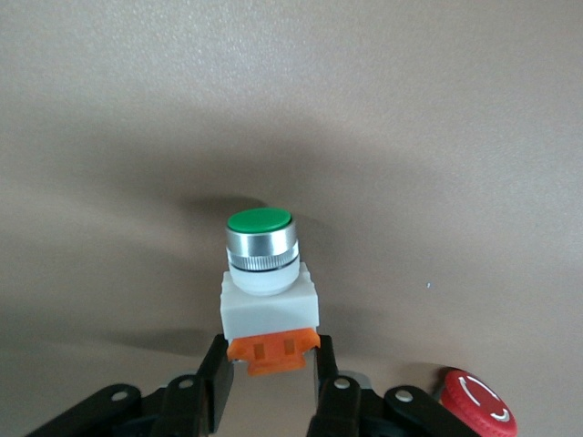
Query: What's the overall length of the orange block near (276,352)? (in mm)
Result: Probably 36 millimeters.
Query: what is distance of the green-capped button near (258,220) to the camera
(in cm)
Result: 13.6 centimeters.
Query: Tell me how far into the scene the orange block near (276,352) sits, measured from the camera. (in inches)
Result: 5.5 inches.
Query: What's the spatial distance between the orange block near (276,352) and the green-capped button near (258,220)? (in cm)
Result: The distance is about 5.3 centimeters.
